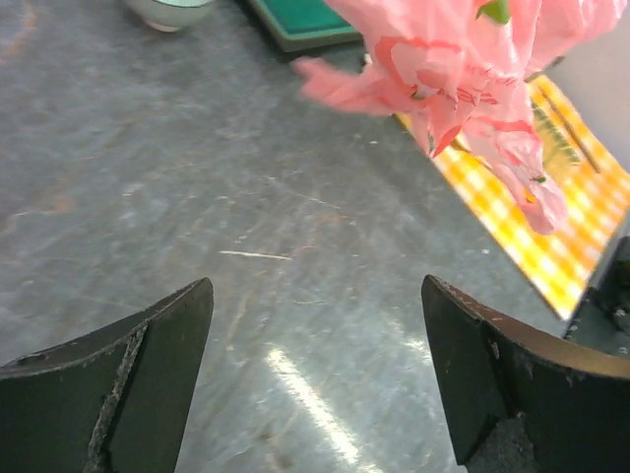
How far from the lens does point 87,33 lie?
38.9cm

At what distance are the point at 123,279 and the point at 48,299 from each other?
52 millimetres

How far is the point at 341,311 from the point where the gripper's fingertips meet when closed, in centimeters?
24.0

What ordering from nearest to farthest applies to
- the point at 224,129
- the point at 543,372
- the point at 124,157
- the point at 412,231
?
the point at 543,372, the point at 124,157, the point at 224,129, the point at 412,231

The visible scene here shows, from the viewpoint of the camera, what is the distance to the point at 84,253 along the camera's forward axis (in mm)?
307

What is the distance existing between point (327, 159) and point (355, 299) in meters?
0.168

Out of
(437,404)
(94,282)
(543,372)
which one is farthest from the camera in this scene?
(437,404)

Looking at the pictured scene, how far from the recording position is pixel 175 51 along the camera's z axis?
0.426 metres

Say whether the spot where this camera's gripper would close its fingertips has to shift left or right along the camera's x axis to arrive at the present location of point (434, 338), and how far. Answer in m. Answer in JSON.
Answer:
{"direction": "right", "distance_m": 0.041}

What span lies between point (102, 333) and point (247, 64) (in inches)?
17.28

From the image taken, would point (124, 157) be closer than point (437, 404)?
Yes

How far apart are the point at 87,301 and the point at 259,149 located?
8.76 inches

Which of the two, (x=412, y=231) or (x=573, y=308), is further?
(x=573, y=308)

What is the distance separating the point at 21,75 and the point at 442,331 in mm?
418

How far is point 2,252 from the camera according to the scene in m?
0.285

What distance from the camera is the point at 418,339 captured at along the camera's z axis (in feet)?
1.336

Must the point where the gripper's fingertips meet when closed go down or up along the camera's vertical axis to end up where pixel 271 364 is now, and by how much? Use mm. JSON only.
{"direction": "down", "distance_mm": 91}

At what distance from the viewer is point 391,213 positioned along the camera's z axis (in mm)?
463

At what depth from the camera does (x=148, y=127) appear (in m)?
0.375

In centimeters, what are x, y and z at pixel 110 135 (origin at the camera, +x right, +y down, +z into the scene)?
(-19.5, -9.5, 35.6)

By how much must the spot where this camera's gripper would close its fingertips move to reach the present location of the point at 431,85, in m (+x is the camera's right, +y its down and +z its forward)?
(0.070, -0.112, 0.085)

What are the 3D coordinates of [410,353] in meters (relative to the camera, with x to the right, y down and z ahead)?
(0.093, 0.119, 0.397)

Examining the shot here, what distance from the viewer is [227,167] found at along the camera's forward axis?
0.395 metres

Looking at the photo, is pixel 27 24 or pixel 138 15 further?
pixel 138 15

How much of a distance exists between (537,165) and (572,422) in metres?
0.287

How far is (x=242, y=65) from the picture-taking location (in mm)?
459

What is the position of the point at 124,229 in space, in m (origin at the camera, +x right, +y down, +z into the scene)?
(-0.168, -0.008, 0.328)
